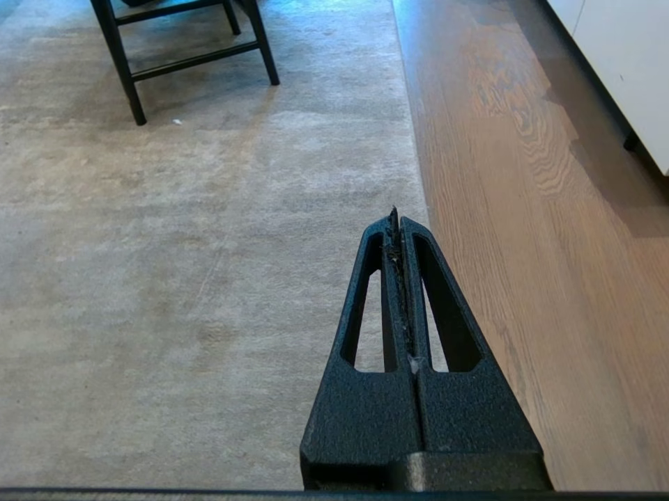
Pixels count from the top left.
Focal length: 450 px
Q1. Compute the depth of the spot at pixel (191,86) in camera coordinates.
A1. 1.40 meters.

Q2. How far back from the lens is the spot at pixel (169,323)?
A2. 0.88 meters.

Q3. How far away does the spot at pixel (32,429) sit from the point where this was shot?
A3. 0.77 meters.

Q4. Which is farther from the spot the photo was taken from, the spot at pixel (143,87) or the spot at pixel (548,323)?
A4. The spot at pixel (143,87).

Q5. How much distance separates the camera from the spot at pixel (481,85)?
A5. 1.32 meters.

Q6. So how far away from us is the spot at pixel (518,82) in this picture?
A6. 1.32 meters.

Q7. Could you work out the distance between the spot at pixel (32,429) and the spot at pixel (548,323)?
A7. 0.93 meters.

